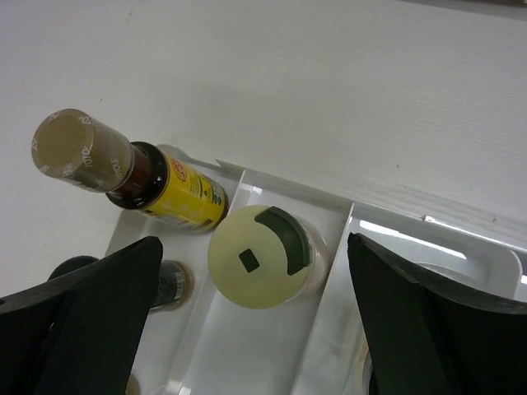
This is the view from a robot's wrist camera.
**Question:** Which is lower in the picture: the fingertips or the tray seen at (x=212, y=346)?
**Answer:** In the picture, the tray seen at (x=212, y=346) appears lower than the fingertips.

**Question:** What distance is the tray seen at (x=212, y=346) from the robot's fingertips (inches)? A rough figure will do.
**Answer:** Something like 5 inches.

